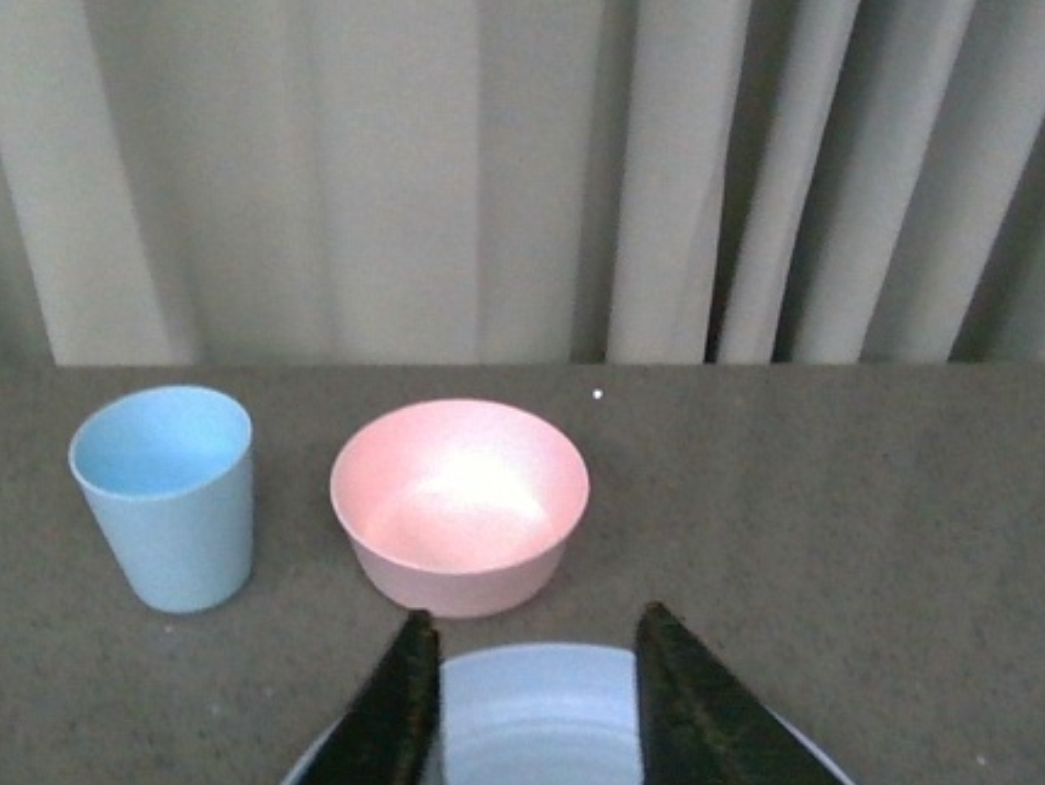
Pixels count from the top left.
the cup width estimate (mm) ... 66
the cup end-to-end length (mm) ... 98
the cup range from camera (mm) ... 440
